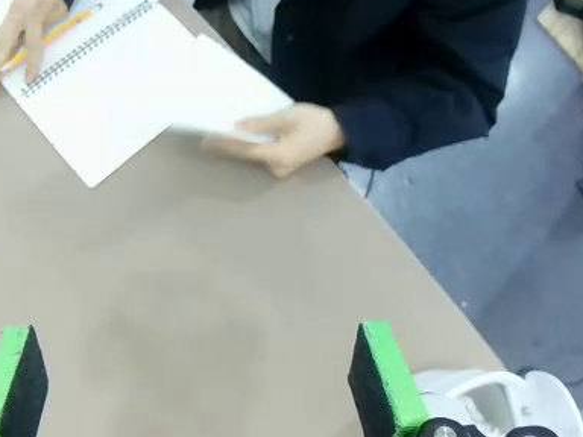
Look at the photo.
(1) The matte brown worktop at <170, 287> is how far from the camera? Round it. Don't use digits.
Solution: fifty-six centimetres
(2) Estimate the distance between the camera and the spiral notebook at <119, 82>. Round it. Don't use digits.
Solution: fifty-nine centimetres
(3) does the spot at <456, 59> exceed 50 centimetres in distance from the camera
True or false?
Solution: true
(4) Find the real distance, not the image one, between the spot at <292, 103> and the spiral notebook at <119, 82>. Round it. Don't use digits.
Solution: twenty centimetres
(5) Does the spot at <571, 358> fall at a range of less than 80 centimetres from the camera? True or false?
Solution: false
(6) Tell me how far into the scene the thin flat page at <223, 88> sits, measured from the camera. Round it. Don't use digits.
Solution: sixty-two centimetres
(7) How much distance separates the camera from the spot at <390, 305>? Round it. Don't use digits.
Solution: sixty-one centimetres
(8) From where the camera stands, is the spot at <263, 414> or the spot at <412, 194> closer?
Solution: the spot at <263, 414>
